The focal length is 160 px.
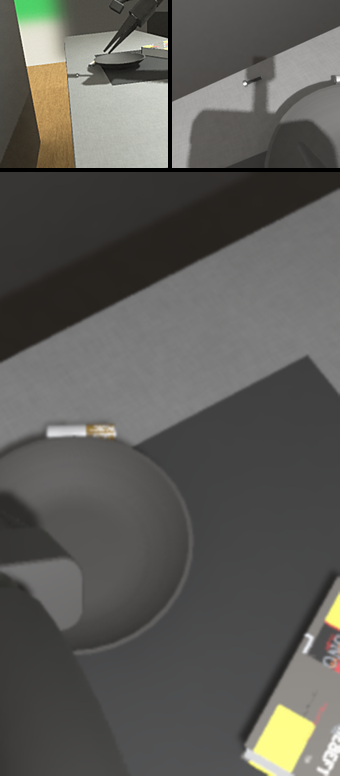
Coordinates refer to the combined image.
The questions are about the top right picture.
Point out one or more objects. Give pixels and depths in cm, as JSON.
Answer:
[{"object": "bolt", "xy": [251, 81], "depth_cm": 21.1}]

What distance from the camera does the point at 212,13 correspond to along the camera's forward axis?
0.488m

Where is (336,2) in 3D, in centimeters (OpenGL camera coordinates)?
(31.8, 32.5, -64.1)

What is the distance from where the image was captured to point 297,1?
569mm

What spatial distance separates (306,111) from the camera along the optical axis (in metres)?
0.158

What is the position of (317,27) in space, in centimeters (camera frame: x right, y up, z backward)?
(27.1, 25.1, -70.9)

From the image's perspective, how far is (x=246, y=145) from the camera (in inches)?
6.91

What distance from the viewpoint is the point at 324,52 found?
21.9cm

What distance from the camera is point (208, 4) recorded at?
463 mm

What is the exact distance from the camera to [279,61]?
22.7 cm

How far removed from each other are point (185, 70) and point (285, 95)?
0.534 m

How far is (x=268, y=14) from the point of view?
0.566 meters

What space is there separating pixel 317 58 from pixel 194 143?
0.191 meters
